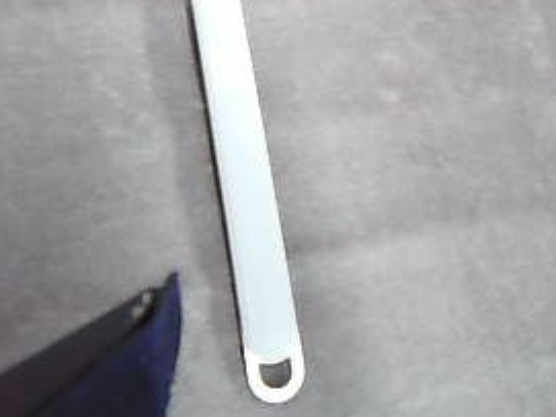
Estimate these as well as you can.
Q1. I'd like the distance from the camera to the surface at (218, 387). Measure in centimeters. Round it. Tell me briefly.
A1. The surface at (218, 387) sits about 32 centimeters away.

Q2. distance the surface at (148, 385) and the surface at (345, 54)
Measure in centimeters. Round it. Tell me briefly.
A2. I'd say 29 centimeters.

Q3. Quick one: the surface at (345, 54) nearer the lens than the surface at (312, 366)?
A3. no

Q4. how far away is the surface at (48, 56) from the camera in this shot
Measure in centimeters. Round it. Tell me briefly.
A4. Close to 36 centimeters.

Q5. I'd like the distance from the camera to the surface at (81, 376). Measure in centimeters. Round it. Tell me briefly.
A5. 11 centimeters, roughly.

Q6. Depth of the surface at (257, 187) from the viewer, in centimeters? Round it. Tell me briefly.
A6. 34 centimeters, roughly.

Q7. How far does the surface at (148, 385) lie from the point of view of this shot, in centimeters? Round it. Tell me briefly.
A7. I'd estimate 12 centimeters.

